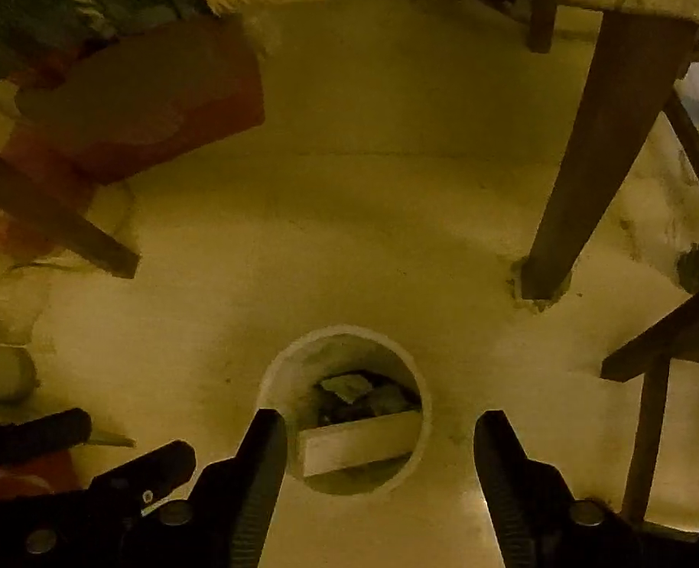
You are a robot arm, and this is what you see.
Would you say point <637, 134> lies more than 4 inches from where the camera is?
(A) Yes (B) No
(A) Yes
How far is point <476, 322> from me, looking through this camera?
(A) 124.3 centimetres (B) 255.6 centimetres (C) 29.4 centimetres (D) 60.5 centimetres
(D) 60.5 centimetres
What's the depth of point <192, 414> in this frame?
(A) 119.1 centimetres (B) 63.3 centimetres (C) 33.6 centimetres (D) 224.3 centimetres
(B) 63.3 centimetres
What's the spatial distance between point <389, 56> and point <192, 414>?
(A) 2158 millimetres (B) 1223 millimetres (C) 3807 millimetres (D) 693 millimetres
(D) 693 millimetres
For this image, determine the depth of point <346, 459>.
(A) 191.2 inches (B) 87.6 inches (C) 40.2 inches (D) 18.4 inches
(D) 18.4 inches
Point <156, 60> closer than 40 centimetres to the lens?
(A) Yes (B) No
(B) No
